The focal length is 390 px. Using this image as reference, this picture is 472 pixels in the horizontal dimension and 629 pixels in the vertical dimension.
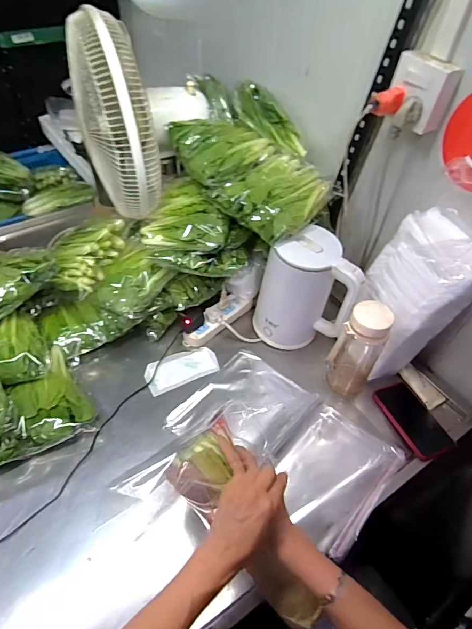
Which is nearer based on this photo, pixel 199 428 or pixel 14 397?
pixel 199 428

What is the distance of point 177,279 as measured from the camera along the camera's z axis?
84.2cm

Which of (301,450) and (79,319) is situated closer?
(301,450)

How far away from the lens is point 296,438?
711mm

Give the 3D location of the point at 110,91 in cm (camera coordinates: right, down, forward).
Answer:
(-20.3, -35.4, 66.9)

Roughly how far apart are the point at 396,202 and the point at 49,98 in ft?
3.859

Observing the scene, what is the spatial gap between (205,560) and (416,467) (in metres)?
0.420

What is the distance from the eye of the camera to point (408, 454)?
67.8 cm

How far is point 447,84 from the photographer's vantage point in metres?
0.579

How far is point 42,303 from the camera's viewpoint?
78.7 centimetres

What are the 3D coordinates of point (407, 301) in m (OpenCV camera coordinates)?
(0.297, -0.017, 0.680)

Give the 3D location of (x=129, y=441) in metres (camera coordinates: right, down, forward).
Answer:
(-0.195, 0.236, 0.692)

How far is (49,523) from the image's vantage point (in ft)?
1.918

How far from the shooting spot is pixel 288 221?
700mm

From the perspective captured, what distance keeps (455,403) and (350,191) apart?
1.554 ft

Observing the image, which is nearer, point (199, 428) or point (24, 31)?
point (199, 428)

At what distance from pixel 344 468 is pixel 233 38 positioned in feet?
3.249

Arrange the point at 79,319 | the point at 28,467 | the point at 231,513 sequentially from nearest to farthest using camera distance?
the point at 231,513 → the point at 28,467 → the point at 79,319

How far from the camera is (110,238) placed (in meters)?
0.785

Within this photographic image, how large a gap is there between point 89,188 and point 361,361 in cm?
85.6

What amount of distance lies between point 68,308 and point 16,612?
0.534 meters

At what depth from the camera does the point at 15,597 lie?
0.512 meters

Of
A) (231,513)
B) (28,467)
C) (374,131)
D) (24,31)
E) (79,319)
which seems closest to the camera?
(231,513)
